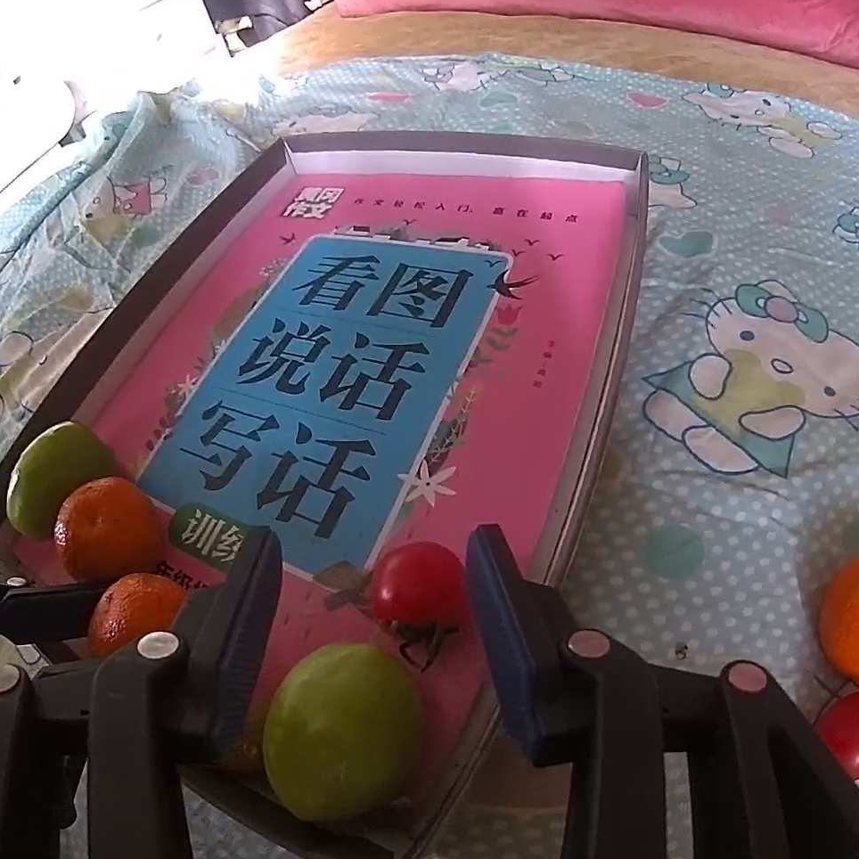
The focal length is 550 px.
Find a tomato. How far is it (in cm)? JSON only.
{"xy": [416, 585], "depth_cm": 14.2}
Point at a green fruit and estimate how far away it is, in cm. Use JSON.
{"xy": [347, 714], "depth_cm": 11.3}
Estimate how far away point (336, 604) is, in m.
0.17
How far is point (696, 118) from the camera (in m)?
0.31
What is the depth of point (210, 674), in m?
0.07
